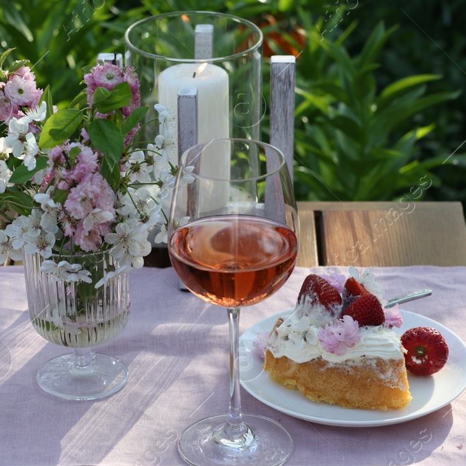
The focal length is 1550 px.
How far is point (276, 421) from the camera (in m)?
1.098
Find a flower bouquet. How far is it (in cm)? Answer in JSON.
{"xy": [45, 179], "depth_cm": 104.5}
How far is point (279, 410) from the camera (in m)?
1.097
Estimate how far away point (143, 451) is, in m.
1.075
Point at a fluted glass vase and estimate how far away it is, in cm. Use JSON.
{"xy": [78, 321], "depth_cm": 111.9}
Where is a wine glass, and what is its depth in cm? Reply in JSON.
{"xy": [233, 276], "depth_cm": 100.2}
